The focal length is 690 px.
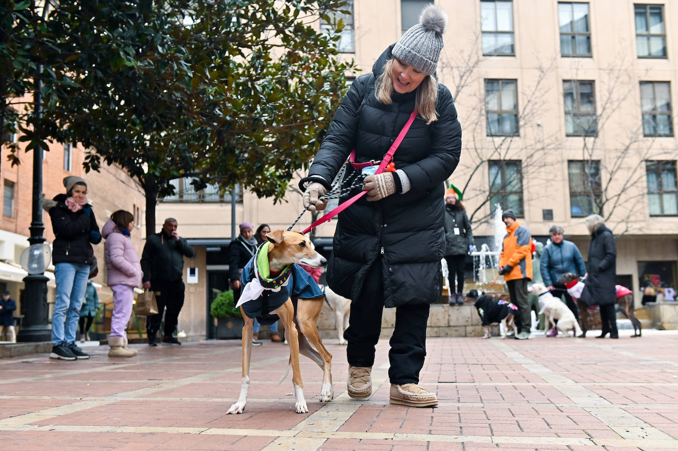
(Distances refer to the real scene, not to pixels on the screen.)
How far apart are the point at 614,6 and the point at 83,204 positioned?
28.5 meters

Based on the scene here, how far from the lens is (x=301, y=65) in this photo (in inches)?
459

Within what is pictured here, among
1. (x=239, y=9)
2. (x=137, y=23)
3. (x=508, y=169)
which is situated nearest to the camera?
(x=137, y=23)

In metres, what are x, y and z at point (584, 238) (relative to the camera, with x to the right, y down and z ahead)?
(10.76, 0.55, 30.42)

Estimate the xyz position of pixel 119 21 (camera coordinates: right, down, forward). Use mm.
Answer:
(-2528, -2346, 7996)

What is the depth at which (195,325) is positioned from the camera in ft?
95.1

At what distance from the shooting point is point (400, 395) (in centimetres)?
444

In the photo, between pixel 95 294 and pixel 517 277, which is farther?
pixel 95 294

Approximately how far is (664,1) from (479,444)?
110 feet

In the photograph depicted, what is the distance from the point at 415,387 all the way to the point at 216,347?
8.51 meters

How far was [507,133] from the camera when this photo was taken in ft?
96.9

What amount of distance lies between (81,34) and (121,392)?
456cm

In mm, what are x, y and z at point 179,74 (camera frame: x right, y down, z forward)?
(-1889, -1795, 8234)

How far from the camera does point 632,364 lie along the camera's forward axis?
7.42 meters

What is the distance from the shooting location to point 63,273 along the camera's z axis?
891cm

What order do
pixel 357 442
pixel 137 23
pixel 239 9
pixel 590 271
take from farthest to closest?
1. pixel 590 271
2. pixel 239 9
3. pixel 137 23
4. pixel 357 442

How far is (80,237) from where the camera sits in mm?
9031

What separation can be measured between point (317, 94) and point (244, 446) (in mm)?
8836

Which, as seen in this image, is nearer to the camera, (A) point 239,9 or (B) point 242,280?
(B) point 242,280

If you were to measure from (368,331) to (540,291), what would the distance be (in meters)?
10.3

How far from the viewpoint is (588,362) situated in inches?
305

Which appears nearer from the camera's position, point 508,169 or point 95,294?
point 95,294

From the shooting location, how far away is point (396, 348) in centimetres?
458
